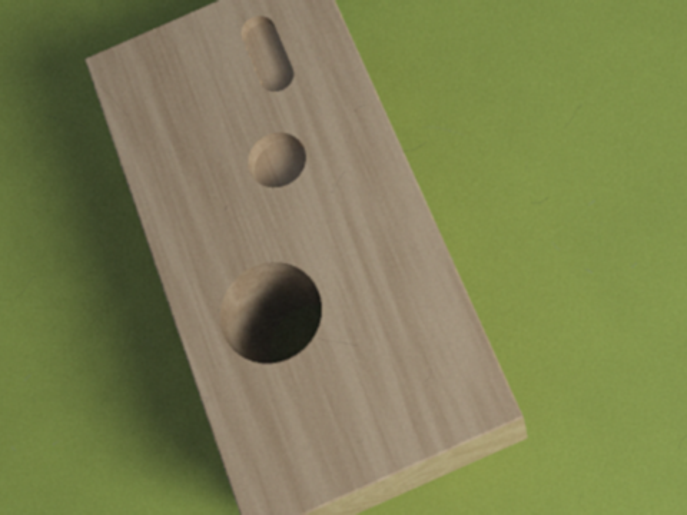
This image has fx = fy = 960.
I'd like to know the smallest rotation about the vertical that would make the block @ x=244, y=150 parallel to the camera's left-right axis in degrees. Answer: 69°
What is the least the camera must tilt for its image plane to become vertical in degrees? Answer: 69°
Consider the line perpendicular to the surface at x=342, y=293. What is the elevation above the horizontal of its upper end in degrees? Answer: 90°
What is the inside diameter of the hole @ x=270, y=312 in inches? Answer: 1in
